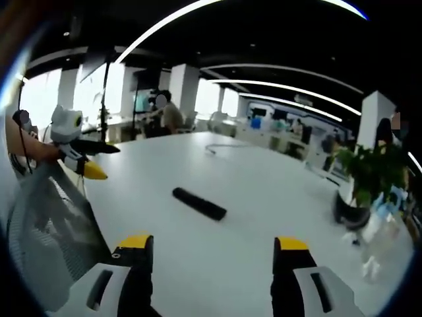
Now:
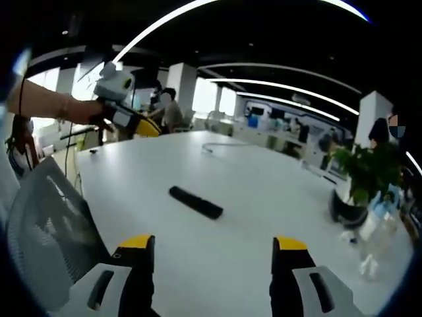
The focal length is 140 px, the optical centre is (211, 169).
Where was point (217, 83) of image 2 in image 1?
[219, 84]
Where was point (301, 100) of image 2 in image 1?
[303, 101]
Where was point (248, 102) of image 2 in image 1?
[251, 103]
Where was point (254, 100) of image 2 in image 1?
[257, 101]
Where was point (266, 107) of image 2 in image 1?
[269, 108]
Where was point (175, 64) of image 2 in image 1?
[177, 65]
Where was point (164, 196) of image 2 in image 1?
[167, 197]
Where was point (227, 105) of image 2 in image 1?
[230, 106]
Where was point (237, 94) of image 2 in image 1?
[240, 95]
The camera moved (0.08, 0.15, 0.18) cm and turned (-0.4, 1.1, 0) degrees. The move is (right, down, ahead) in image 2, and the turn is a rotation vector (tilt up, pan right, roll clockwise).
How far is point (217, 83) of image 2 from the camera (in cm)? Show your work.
In image 1: (219, 84)
Lens distortion: too large to triangulate
Depth by eye ≈ 465.3 cm
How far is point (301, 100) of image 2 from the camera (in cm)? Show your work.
In image 1: (303, 101)
Lens distortion: too large to triangulate
Depth by eye ≈ 418.6 cm
